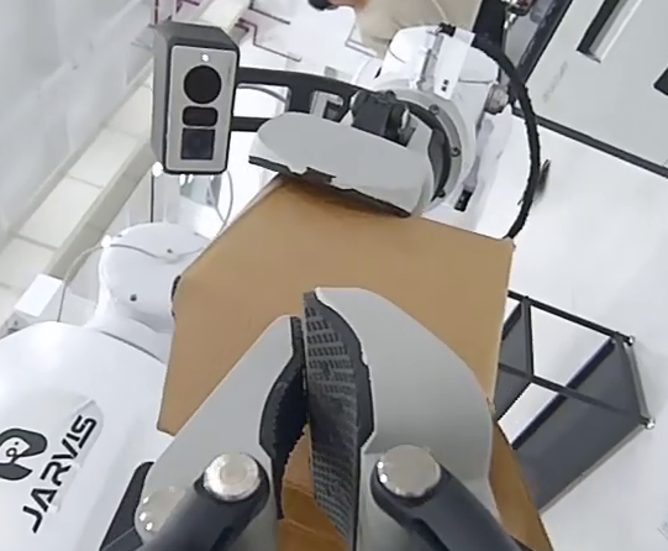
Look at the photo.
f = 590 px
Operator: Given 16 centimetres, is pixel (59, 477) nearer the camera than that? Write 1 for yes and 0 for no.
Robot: 0
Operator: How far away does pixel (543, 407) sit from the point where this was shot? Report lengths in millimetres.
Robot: 2160
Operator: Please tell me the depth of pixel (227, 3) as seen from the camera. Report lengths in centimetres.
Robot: 718.1
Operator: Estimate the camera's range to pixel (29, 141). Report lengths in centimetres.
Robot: 517.3
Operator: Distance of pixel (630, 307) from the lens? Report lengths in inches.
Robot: 80.5
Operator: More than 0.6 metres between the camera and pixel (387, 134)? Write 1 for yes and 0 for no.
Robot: 0
